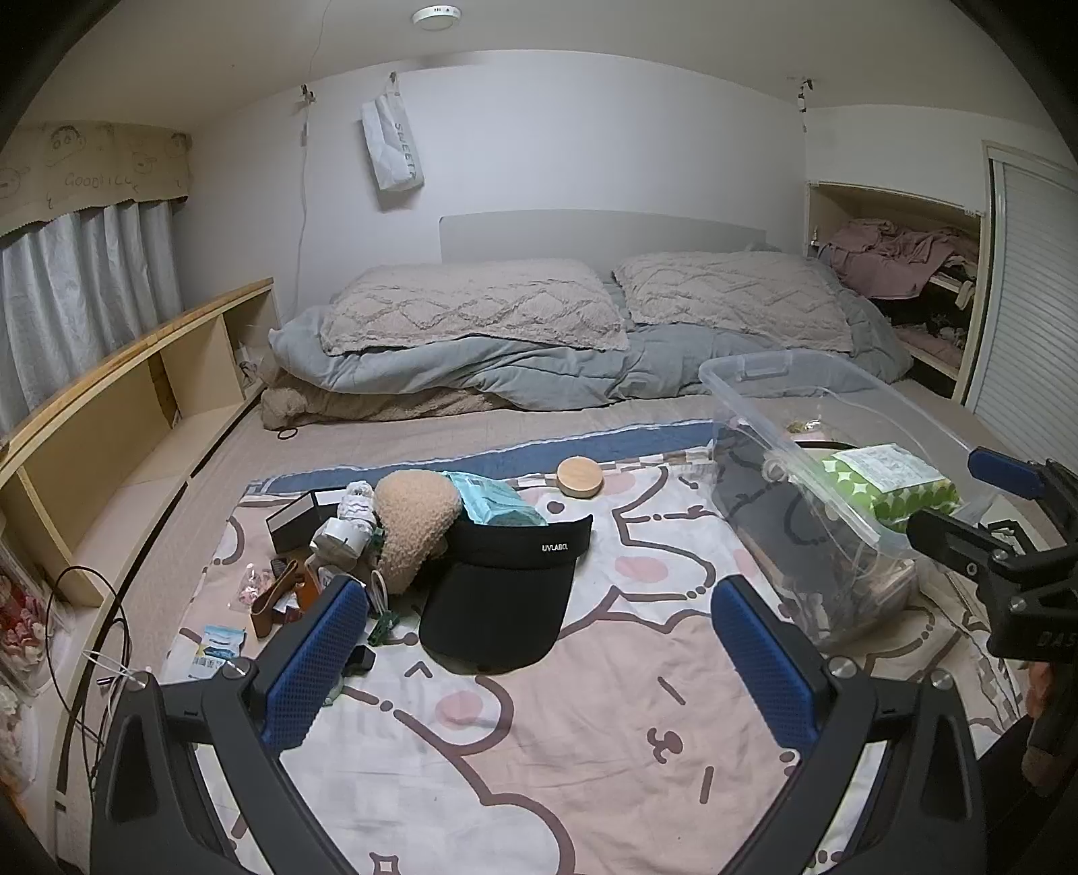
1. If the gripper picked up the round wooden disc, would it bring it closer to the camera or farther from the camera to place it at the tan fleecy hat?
closer
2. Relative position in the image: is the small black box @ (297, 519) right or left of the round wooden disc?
left
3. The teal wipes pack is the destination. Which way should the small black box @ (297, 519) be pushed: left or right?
right
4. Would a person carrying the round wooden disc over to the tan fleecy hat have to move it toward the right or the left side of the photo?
left
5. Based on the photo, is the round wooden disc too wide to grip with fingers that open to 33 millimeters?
yes
